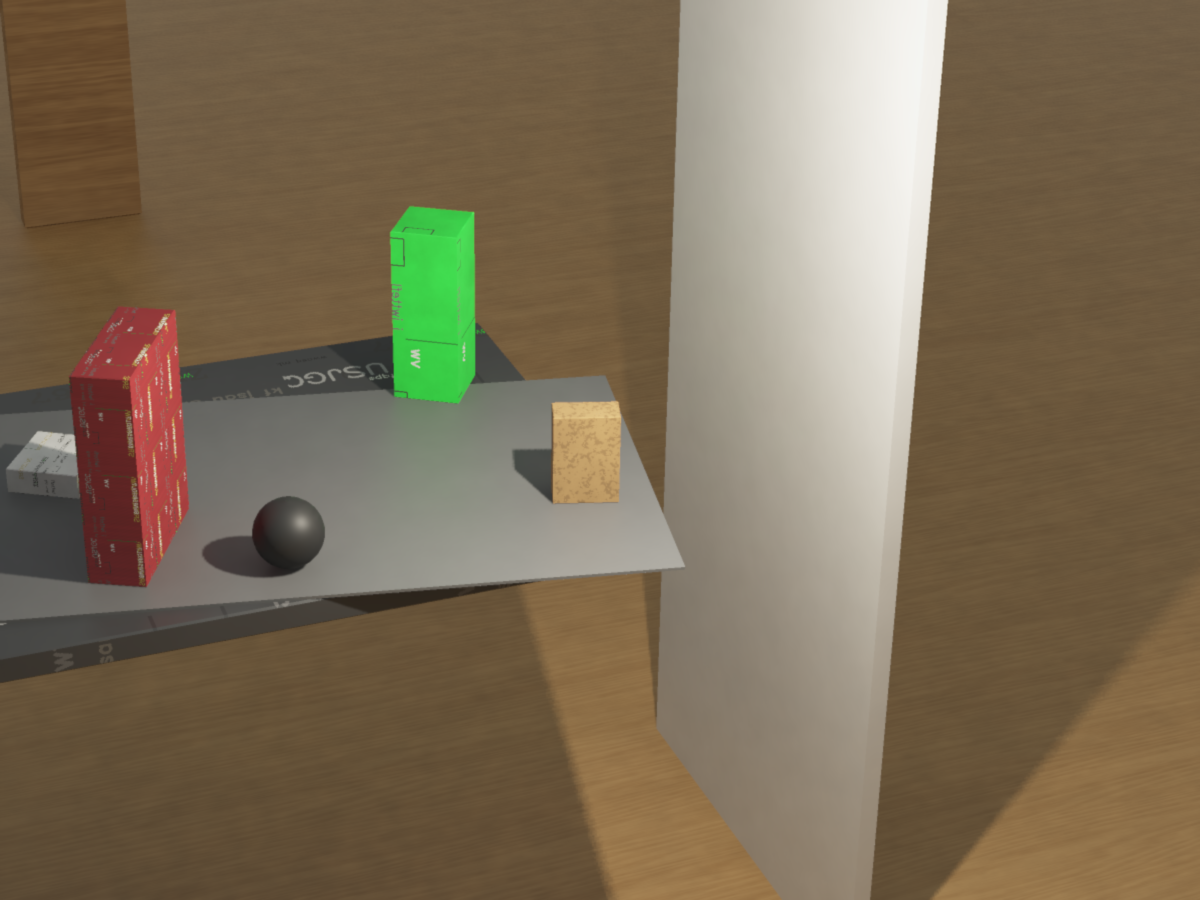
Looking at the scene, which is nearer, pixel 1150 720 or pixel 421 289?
pixel 421 289

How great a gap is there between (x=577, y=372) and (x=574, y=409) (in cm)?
169.9

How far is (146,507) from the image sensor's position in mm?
2177

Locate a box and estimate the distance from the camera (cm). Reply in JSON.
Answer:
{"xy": [433, 304], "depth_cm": 248.6}

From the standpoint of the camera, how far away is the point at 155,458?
219.5cm

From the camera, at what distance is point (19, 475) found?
2.338 metres

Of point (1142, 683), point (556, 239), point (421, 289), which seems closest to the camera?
point (421, 289)

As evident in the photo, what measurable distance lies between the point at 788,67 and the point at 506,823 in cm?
101.2

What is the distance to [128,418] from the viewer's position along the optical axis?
2.115 meters

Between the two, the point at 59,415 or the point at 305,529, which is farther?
the point at 59,415

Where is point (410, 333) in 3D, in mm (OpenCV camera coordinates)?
(-196, -121, 2507)

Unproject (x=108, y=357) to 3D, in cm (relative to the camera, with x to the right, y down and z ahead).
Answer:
(-43.4, -8.2, 213.6)

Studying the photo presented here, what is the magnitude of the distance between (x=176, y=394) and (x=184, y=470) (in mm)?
85

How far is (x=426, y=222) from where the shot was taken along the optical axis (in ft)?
8.141

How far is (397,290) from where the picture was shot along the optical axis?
8.161 ft

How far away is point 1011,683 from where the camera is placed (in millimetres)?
3204

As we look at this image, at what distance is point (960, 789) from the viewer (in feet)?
9.812

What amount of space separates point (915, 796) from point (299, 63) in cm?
293.0
